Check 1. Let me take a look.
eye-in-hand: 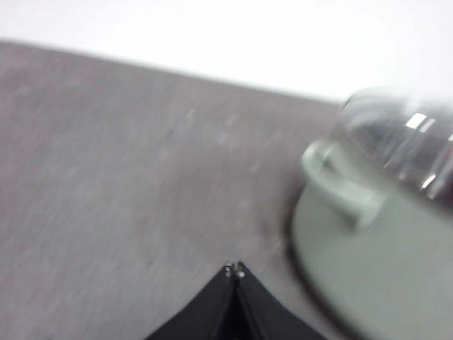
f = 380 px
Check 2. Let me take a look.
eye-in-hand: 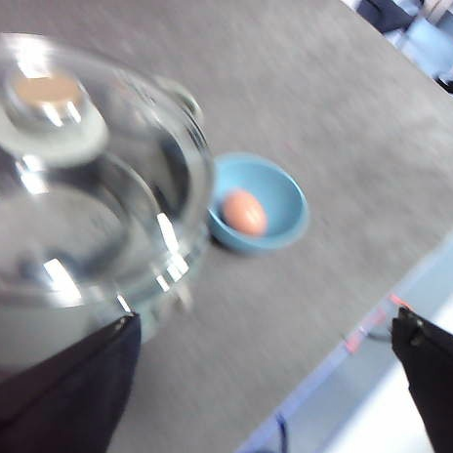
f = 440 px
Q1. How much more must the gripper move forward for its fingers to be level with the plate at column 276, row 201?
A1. 381 millimeters

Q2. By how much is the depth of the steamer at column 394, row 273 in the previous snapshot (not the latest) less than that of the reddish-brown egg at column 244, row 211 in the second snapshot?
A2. 228 millimeters

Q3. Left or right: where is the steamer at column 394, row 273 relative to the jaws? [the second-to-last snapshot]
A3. Right

